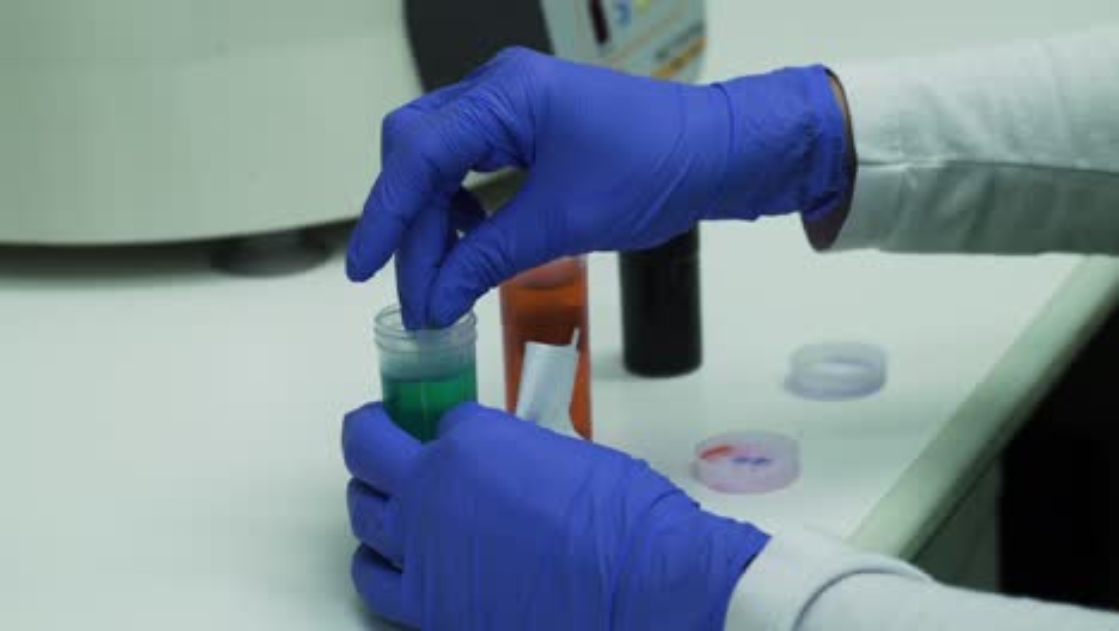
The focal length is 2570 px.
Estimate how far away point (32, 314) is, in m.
1.300
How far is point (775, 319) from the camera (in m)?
1.242
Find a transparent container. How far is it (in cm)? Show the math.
Position in the image: (548, 323)
Endpoints: (541, 266), (582, 436)
Span in the image = sqrt((582 - 541)^2 + (436 - 266)^2) = 175 px
Real span: about 7.6 cm
Depth = focal length * real span / span in the image = 2570 * 7.6 / 175 = 111.6 cm
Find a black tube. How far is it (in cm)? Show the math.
Position in the image: (663, 309)
Endpoints: (658, 376), (668, 242)
Span in the image = sqrt((668 - 658)^2 + (376 - 242)^2) = 134 px
Real span: about 6.2 cm
Depth = focal length * real span / span in the image = 2570 * 6.2 / 134 = 118.9 cm
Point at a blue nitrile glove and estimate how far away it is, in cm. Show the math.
Position in the image: (586, 168)
Endpoints: (362, 216), (840, 120)
Span in the image = sqrt((840 - 362)^2 + (216 - 120)^2) = 488 px
Real span: about 20.6 cm
Depth = focal length * real span / span in the image = 2570 * 20.6 / 488 = 108.5 cm
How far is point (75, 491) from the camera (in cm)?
111.4
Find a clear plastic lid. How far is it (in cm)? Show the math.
Position in the image: (747, 462)
Endpoints: (692, 464), (799, 460)
Span in the image = sqrt((799 - 692)^2 + (464 - 460)^2) = 107 px
Real span: about 4.6 cm
Depth = focal length * real span / span in the image = 2570 * 4.6 / 107 = 110.5 cm
